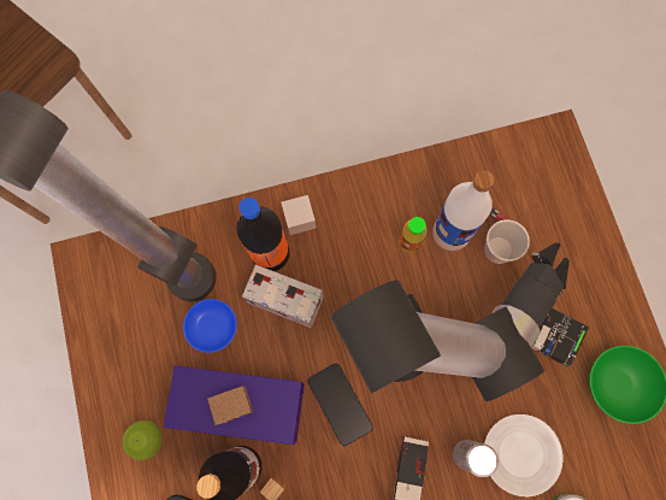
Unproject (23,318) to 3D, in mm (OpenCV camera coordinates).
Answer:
(-965, 214, 1965)

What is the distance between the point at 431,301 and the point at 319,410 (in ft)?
0.981

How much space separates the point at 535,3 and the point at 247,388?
1769mm

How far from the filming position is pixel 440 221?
1.175 m

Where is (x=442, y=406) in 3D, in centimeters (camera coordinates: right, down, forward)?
(20.5, 29.3, 118.6)

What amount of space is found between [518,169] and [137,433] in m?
0.894

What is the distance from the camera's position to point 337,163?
207.3 cm

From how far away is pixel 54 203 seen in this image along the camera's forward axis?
2.056 metres

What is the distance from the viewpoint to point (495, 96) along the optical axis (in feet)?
6.960

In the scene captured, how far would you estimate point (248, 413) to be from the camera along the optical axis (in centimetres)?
109.1

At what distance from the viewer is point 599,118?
2096 millimetres

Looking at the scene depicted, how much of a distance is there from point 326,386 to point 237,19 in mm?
1503

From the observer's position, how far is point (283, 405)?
110.6cm

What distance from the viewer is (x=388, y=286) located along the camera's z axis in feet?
2.749

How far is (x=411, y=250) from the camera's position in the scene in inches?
48.76

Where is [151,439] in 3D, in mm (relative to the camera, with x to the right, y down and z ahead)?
(-324, 337, 1125)
